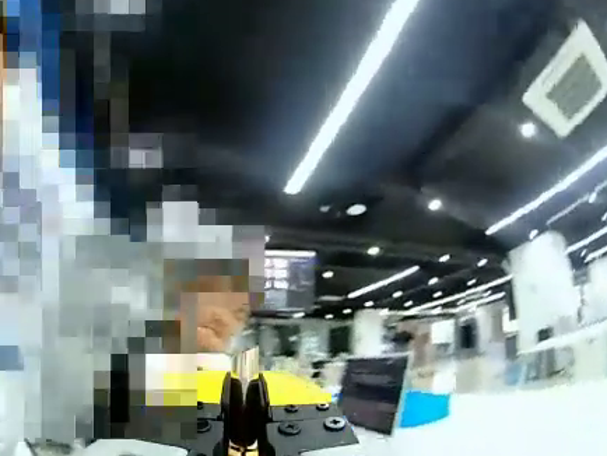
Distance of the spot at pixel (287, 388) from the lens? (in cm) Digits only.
8.7
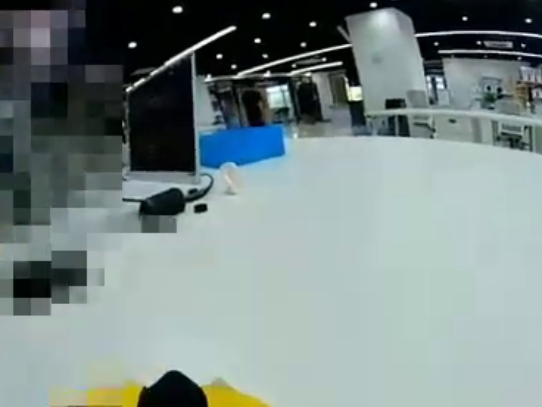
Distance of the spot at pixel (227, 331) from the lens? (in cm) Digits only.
20.0
